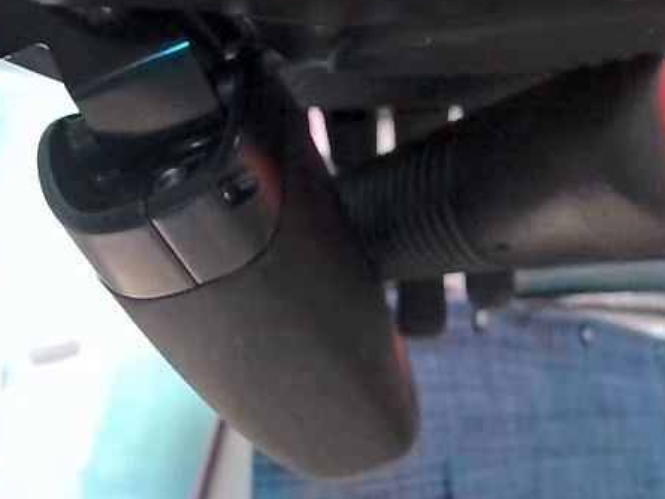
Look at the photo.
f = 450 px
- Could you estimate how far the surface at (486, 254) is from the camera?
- 6.9 centimeters
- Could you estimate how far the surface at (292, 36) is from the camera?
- 5.6 centimeters
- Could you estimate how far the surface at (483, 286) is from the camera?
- 13.9 centimeters
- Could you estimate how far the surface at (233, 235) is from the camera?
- 5.6 centimeters
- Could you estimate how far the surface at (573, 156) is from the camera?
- 5.9 centimeters
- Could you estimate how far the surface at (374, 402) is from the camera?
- 7.9 centimeters
